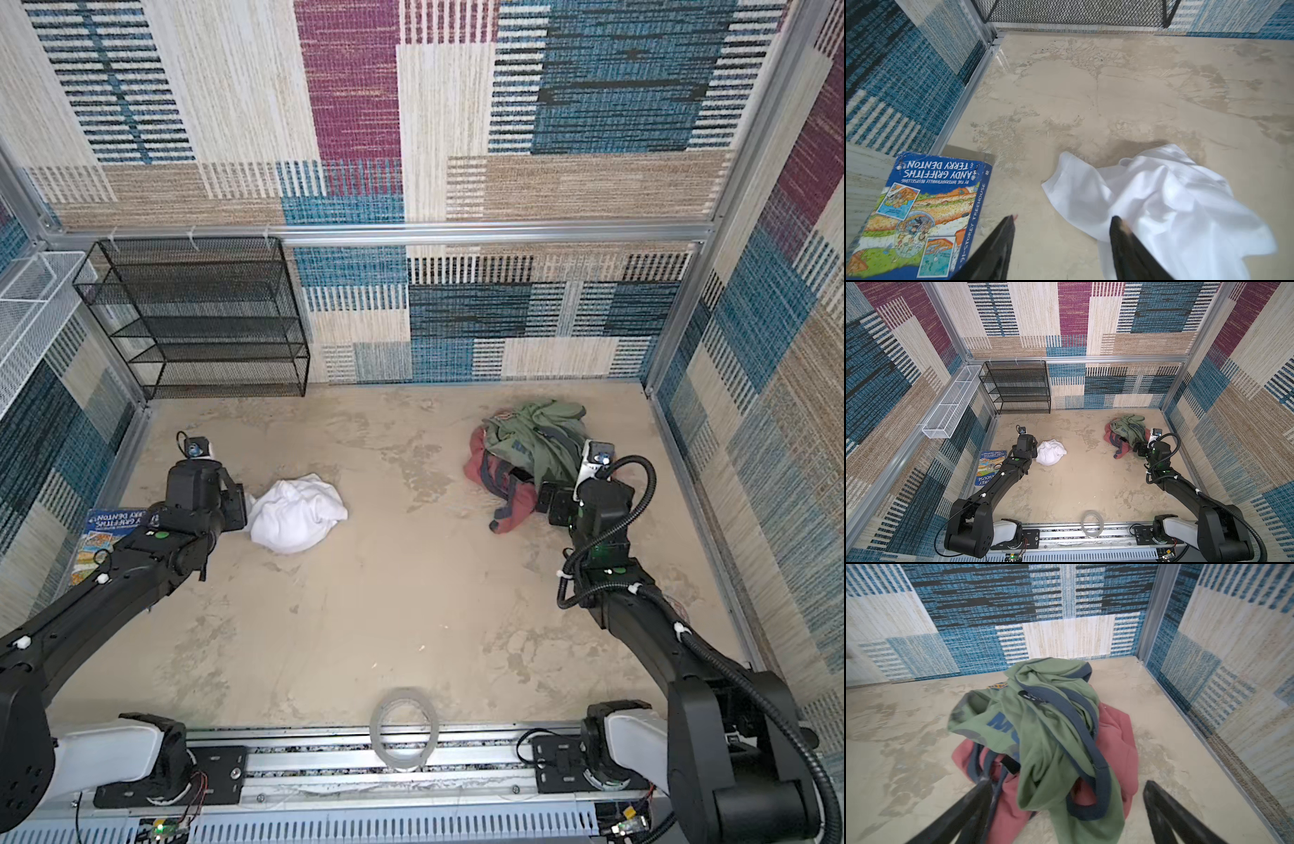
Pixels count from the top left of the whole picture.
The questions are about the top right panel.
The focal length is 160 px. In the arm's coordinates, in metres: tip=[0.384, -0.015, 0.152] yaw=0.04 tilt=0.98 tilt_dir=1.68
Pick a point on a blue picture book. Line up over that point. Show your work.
Blue picture book: at (925, 213)
Spot straight below the gripper: (1070, 228)
Offset right in the picture ≈ -0.194 m
Offset up in the picture ≈ 0.018 m
Picture right, in the arm's axes = (cos(yaw), sin(yaw)) = (cos(0.04), sin(0.04)) = (0.999, 0.040)
Picture up, in the arm's axes = (-sin(yaw), cos(yaw)) = (-0.040, 0.999)
Move = offset right · picture right + offset up · picture up = -0.194 · (0.999, 0.040) + 0.018 · (-0.040, 0.999) = (-0.195, 0.010) m
New position = tip + move = (0.384, -0.015) + (-0.195, 0.010) = (0.189, -0.005) m
Distance to move = √((-0.195)² + 0.010²) = 0.195 m
Already lined up (within 0.02 m)? 0.195 ≥ 0.02, so no
